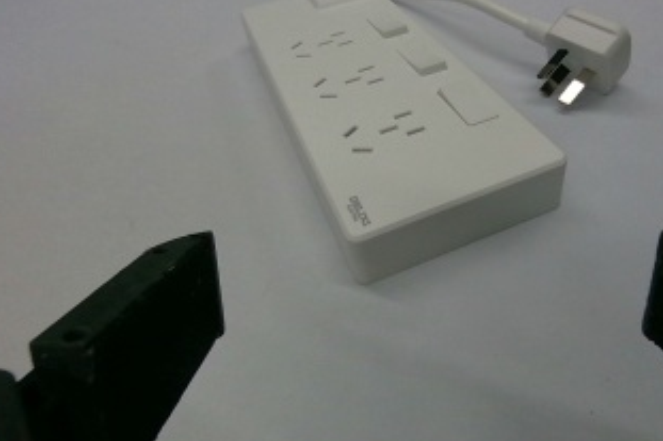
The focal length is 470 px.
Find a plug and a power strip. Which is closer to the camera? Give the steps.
Plug: at (589, 41), depth: about 20.8 cm
Power strip: at (435, 169), depth: about 17.0 cm
Comparison: 17.0 < 20.8
Closer to the camera: power strip
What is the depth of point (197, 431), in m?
0.138
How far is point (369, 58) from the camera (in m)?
0.228
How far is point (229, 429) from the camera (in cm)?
13.7
